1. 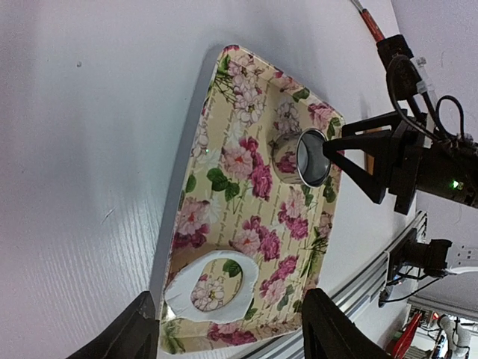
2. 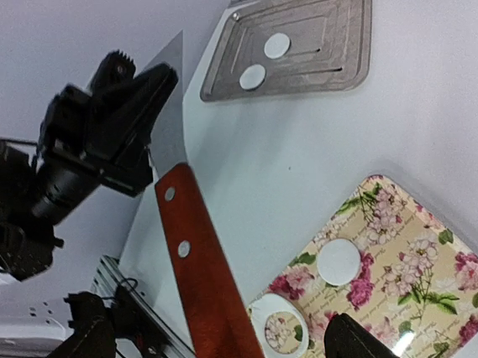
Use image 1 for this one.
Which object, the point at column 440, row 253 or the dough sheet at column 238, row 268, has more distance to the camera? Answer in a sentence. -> That would be the point at column 440, row 253.
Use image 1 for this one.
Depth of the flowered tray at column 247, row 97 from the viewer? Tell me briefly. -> About 9.5in.
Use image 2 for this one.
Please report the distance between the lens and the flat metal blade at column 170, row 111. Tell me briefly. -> Approximately 7.7in.
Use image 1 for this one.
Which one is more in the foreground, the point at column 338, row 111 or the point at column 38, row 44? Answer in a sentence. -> Pretty sure it's the point at column 38, row 44.
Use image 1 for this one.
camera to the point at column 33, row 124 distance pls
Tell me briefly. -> Close to 5.5in.
